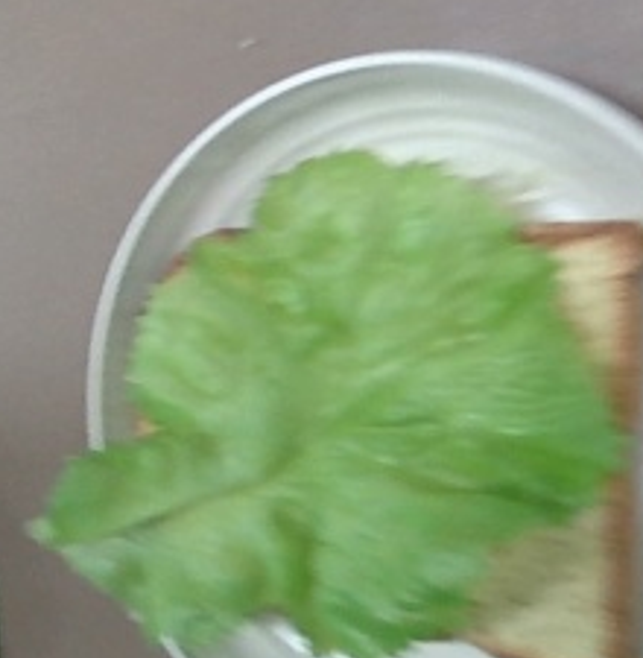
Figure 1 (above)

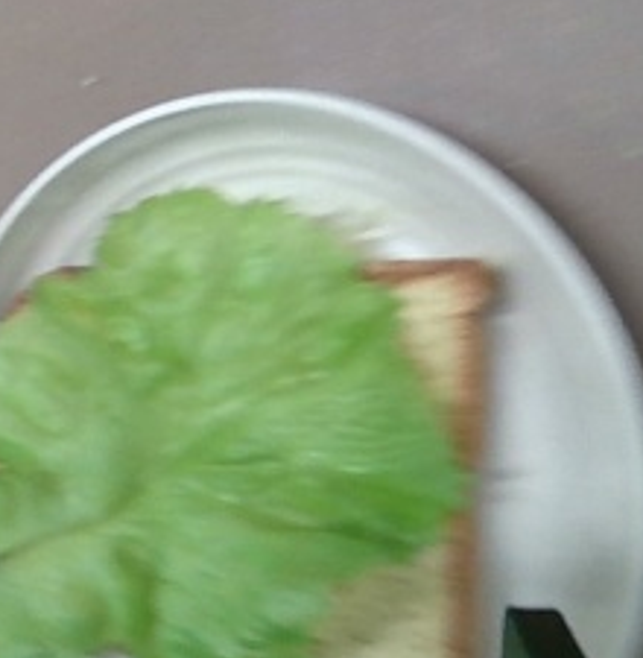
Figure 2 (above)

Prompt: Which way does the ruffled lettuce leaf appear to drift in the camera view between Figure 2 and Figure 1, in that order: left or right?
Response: right

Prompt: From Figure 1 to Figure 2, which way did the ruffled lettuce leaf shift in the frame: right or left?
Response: left

